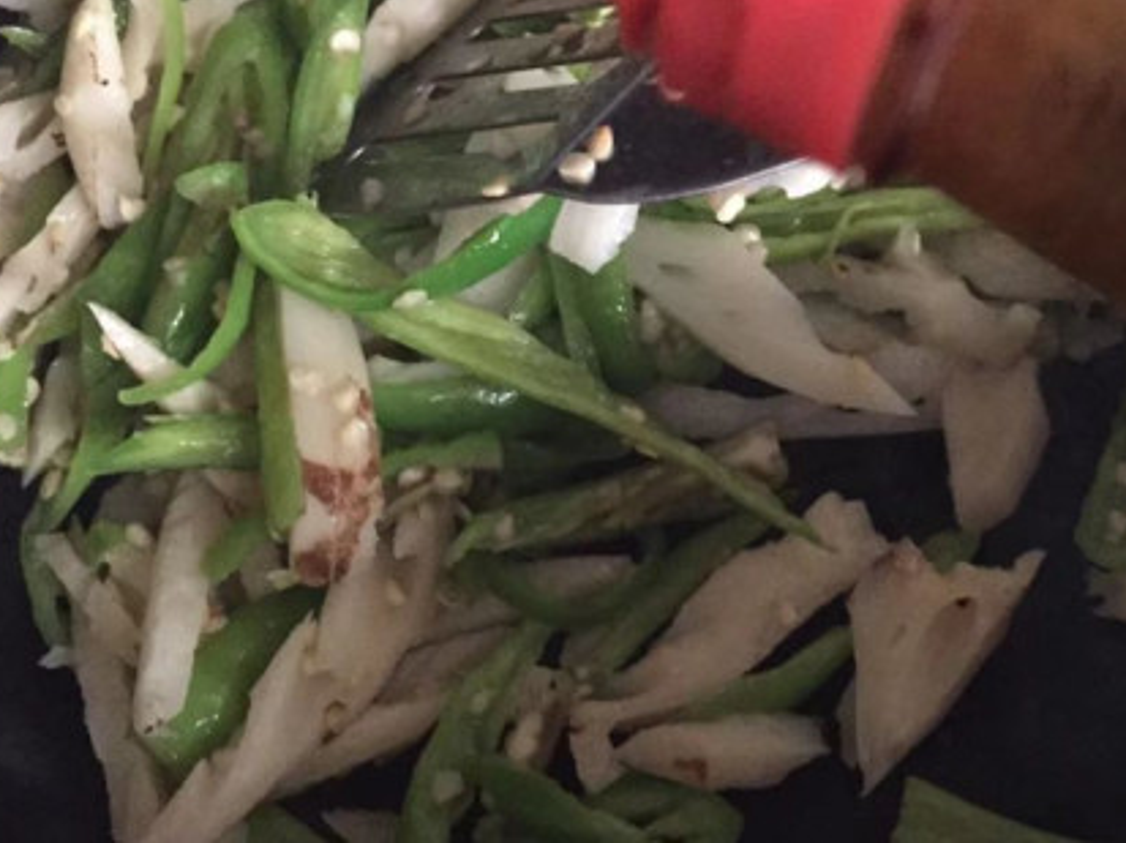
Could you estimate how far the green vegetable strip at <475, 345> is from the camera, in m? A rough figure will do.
~0.33 meters
